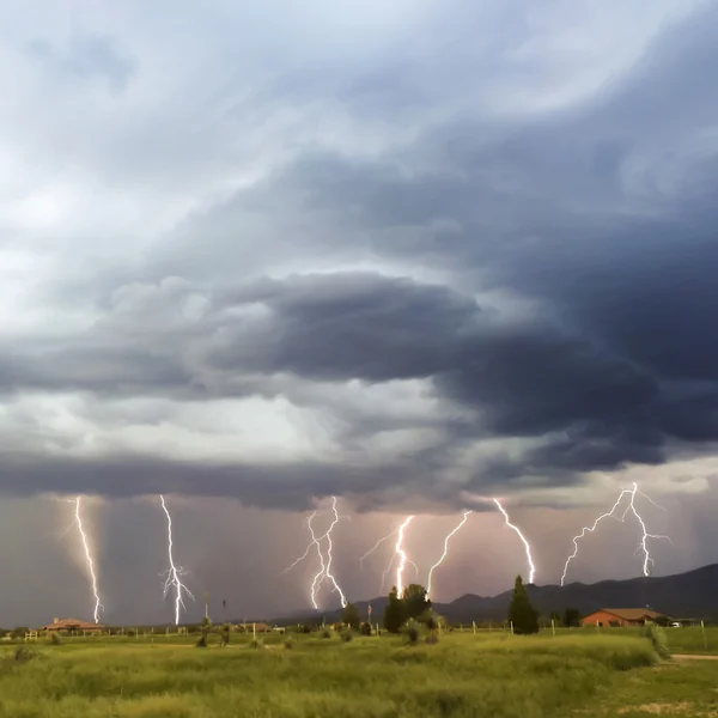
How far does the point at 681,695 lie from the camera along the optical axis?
30.7 meters

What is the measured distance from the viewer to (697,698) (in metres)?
30.0

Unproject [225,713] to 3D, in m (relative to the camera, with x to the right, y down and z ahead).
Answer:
(-4.16, 11.06, 23.44)

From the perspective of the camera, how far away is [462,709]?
25109 mm

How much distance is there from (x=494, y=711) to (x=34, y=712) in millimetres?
15474

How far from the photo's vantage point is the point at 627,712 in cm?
2630

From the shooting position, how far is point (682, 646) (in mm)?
69375

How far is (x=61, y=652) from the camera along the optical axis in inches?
2425

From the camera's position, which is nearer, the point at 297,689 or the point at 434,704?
the point at 434,704

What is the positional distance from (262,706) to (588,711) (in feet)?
38.6

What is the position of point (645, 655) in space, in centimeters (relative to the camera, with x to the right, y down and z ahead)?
(1870, 1932, 4906)

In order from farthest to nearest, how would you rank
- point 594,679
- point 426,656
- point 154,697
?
point 426,656, point 594,679, point 154,697

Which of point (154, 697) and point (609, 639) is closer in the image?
point (154, 697)

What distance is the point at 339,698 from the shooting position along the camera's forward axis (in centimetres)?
2611

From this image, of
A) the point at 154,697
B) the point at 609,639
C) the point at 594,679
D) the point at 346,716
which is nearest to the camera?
the point at 346,716

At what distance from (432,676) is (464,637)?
1590 inches

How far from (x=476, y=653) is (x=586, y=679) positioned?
12.8 m

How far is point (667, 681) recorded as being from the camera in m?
36.4

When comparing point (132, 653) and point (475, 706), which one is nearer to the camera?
point (475, 706)

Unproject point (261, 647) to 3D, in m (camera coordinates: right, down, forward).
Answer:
(-8.23, 24.38, 63.44)

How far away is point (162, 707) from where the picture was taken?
2464cm

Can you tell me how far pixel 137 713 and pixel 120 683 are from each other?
460 inches

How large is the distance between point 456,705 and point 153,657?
28978 millimetres
